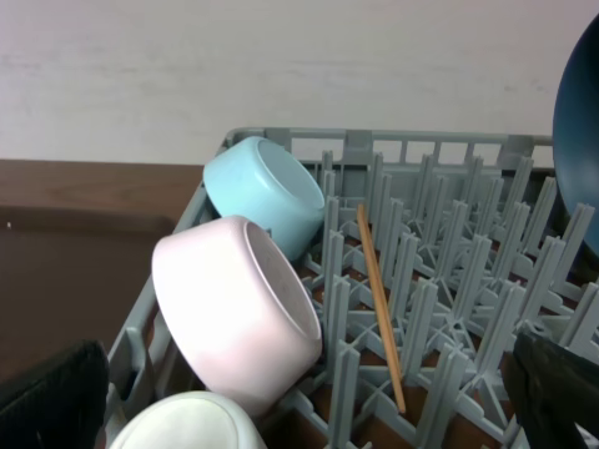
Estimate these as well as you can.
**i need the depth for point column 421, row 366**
Roughly 29.0 centimeters from the viewpoint.

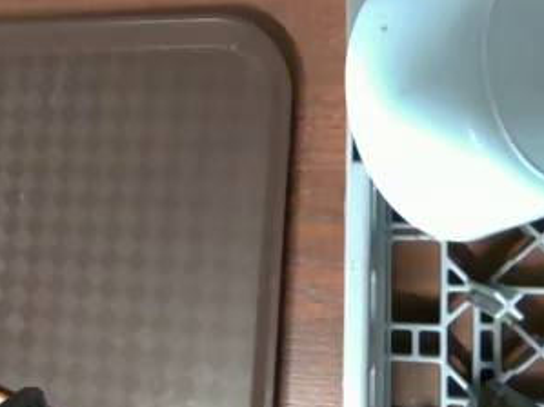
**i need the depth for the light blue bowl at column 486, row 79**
Roughly 19.9 centimeters from the viewpoint.

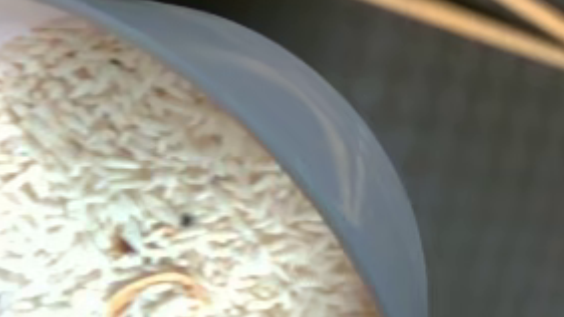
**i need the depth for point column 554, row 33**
Roughly 24.7 centimeters from the viewpoint.

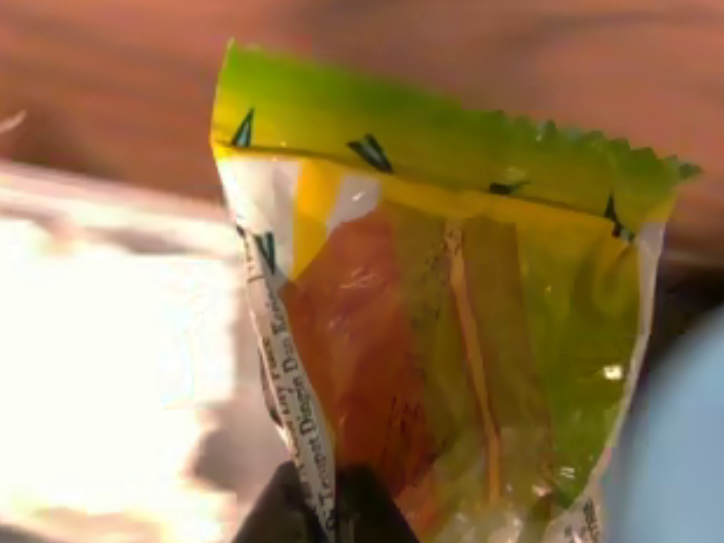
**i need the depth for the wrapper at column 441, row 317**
Roughly 9.6 centimeters from the viewpoint.

